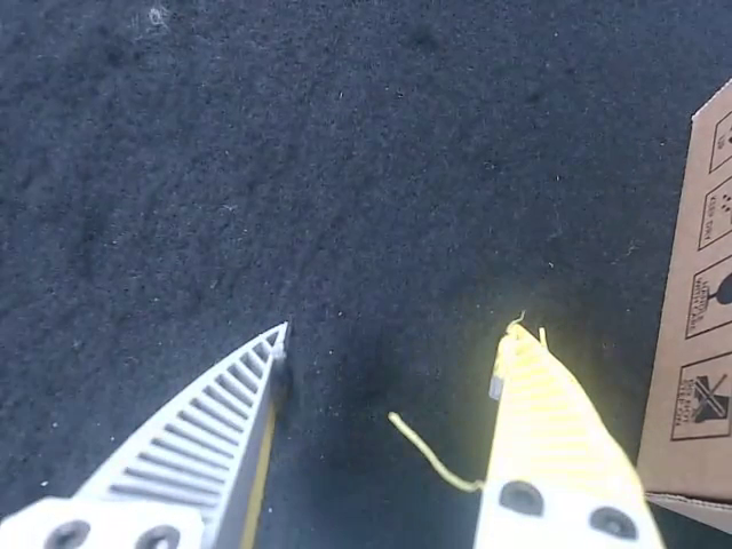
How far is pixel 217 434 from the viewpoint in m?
0.096

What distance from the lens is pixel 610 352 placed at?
0.601 feet

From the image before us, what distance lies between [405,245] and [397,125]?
5.8 centimetres

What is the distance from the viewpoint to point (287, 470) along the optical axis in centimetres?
16.4

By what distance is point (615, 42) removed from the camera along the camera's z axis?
0.802ft

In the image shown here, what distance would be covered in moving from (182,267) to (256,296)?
30 mm

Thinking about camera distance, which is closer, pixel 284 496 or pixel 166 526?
pixel 166 526

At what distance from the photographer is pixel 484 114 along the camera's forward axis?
22.5cm

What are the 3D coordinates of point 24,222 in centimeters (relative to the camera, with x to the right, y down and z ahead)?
(-12.5, -1.7, 19.9)

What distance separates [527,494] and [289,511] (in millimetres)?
100

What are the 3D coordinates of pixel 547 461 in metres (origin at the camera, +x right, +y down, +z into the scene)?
(0.033, 0.033, 0.088)

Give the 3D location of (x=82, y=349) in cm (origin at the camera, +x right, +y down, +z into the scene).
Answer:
(-9.2, 2.8, 17.7)

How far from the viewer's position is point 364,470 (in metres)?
0.165

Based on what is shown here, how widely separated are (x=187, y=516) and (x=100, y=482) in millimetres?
19

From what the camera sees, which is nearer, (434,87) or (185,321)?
(185,321)

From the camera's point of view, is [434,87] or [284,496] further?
[434,87]

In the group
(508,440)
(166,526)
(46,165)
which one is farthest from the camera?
(46,165)

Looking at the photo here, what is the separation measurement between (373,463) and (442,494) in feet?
0.076

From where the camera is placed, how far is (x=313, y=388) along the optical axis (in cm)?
17.5

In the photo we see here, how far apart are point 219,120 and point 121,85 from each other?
1.96 inches

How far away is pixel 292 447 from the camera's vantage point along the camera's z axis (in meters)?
0.167

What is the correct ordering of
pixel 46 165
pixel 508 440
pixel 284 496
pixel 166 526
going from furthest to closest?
pixel 46 165 → pixel 284 496 → pixel 508 440 → pixel 166 526

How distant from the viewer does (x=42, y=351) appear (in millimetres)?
176
